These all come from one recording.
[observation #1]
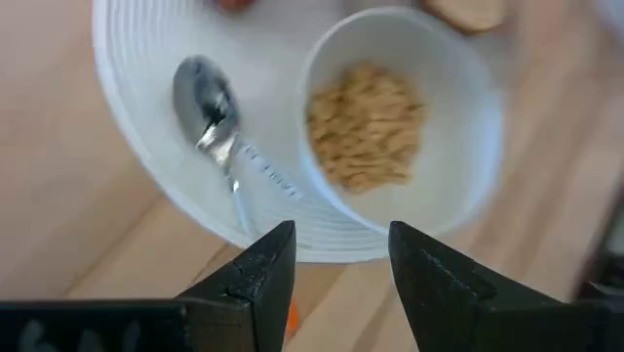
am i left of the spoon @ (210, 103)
no
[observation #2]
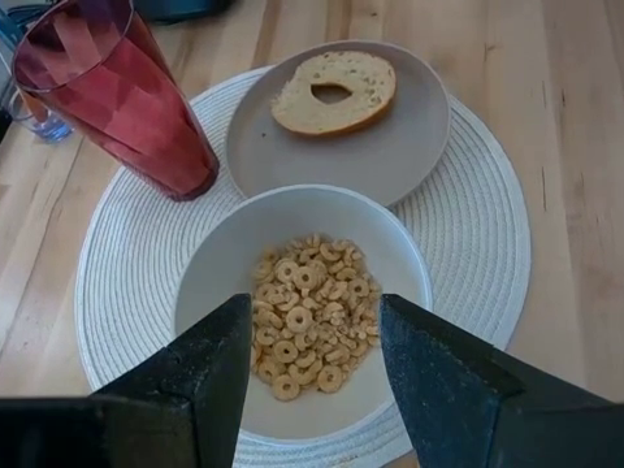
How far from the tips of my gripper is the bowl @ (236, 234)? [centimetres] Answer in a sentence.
Right now, the bowl @ (236, 234) is 17.8 centimeters from the gripper tips.
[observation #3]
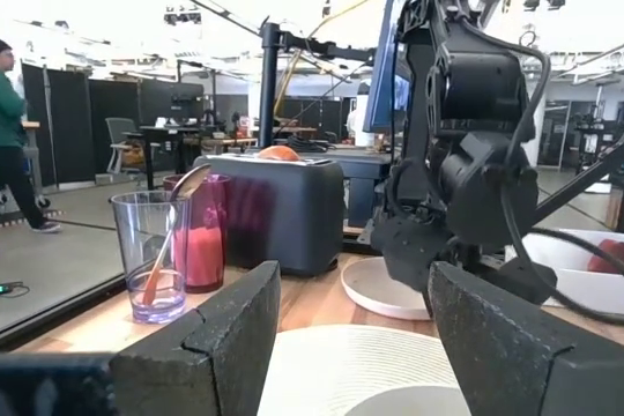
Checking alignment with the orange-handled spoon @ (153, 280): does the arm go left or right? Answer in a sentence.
The side of the gripper that the orange-handled spoon @ (153, 280) is on is the left.
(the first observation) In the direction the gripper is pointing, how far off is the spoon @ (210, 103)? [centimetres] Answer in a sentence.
Along the tool axis, the spoon @ (210, 103) sits beyond the tool tip by 12.2 centimeters.
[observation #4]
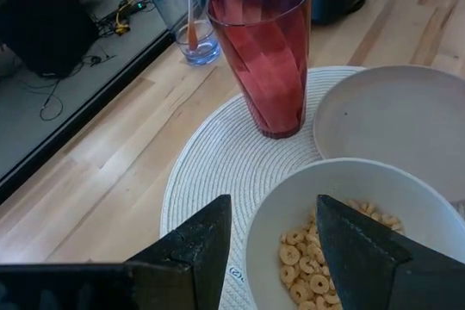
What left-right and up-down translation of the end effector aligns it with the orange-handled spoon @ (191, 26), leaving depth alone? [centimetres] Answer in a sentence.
Before approaching the orange-handled spoon @ (191, 26), the arm must first move 9.7 centimeters left and 9.8 centimeters up.
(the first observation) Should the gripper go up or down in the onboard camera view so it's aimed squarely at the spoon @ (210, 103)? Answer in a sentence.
The gripper, to aim squarely at the spoon @ (210, 103), must move in the image up.
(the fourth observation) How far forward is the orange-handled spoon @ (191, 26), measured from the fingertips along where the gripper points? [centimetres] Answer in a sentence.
The fingertips would come level with the orange-handled spoon @ (191, 26) after a forward move of 36.3 centimeters.
